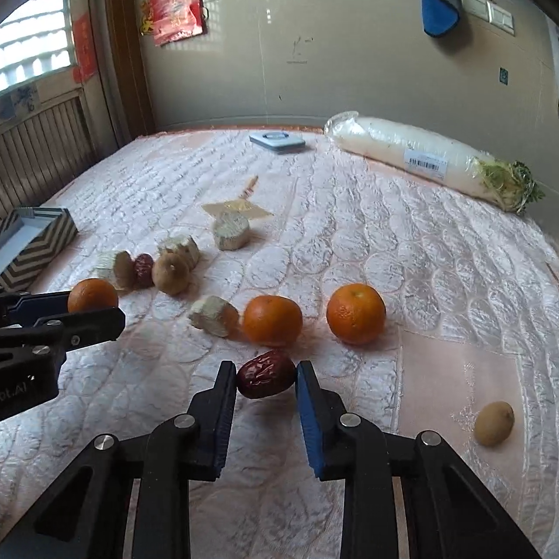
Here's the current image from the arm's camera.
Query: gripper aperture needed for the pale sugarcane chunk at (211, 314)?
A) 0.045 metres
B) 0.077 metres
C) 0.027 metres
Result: C)
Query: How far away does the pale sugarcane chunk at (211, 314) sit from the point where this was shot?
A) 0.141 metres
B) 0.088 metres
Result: A)
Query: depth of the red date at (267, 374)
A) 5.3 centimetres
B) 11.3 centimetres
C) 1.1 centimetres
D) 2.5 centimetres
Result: B)
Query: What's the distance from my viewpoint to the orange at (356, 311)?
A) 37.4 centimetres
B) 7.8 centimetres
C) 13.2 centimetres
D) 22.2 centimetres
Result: C)
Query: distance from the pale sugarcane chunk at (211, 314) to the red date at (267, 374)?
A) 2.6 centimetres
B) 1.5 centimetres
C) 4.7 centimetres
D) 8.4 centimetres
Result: C)
